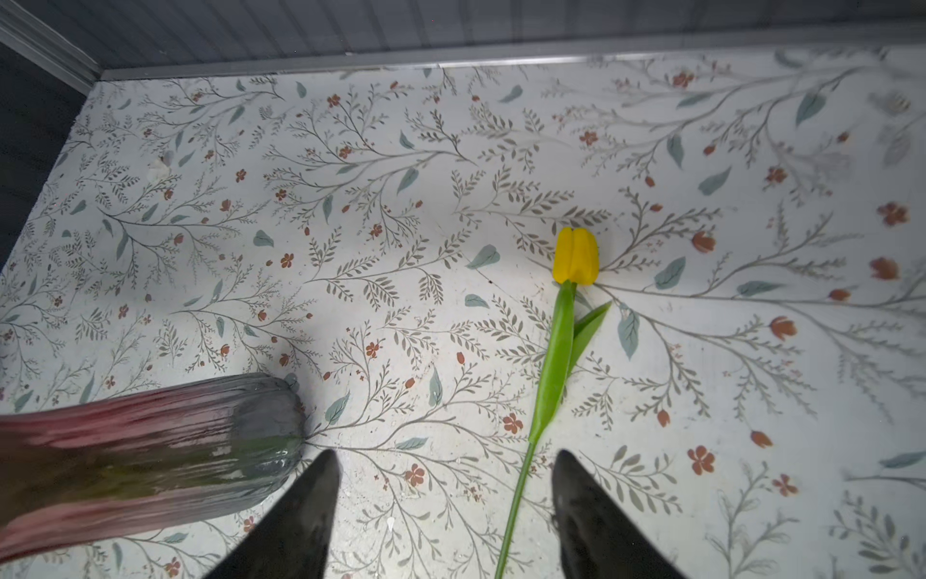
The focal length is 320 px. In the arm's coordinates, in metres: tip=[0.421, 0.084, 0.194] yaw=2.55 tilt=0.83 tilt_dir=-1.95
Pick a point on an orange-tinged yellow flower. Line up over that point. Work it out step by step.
Orange-tinged yellow flower: pixel (577, 246)
Where the gripper would land: (499, 431)
Gap right in the image ≈ 0.066 m
Gap up in the image ≈ 0.120 m
Image right, in the arm's axes = (cos(yaw), sin(yaw)) = (cos(2.55), sin(2.55)) = (-0.830, 0.558)
Image up, in the arm's axes = (-sin(yaw), cos(yaw)) = (-0.558, -0.830)
Move = gap right × image right + gap up × image up = 0.066 × (-0.830, 0.558) + 0.120 × (-0.558, -0.830) = (-0.122, -0.063) m
Goal = tip + move = (0.421, 0.084) + (-0.122, -0.063) = (0.299, 0.021) m
Distance to move = √((-0.122)² + (-0.063)²) = 0.137 m
Lined up before moving (within 0.02 m)? 0.137 ≥ 0.02, so no
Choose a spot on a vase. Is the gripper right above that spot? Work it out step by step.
Vase: pixel (178, 455)
Where the gripper would land: (499, 431)
Gap right in the image ≈ -0.189 m
Gap up in the image ≈ -0.011 m
Image right, in the arm's axes = (cos(yaw), sin(yaw)) = (cos(2.55), sin(2.55)) = (-0.830, 0.558)
Image up, in the arm's axes = (-sin(yaw), cos(yaw)) = (-0.558, -0.830)
Move = gap right × image right + gap up × image up = -0.189 × (-0.830, 0.558) + (-0.011) × (-0.558, -0.830) = (0.163, -0.096) m
Goal = tip + move = (0.421, 0.084) + (0.163, -0.096) = (0.584, -0.012) m
Distance to move = √(0.163² + (-0.096)²) = 0.189 m
Lined up (within 0.02 m)? 0.189 ≥ 0.02, so no
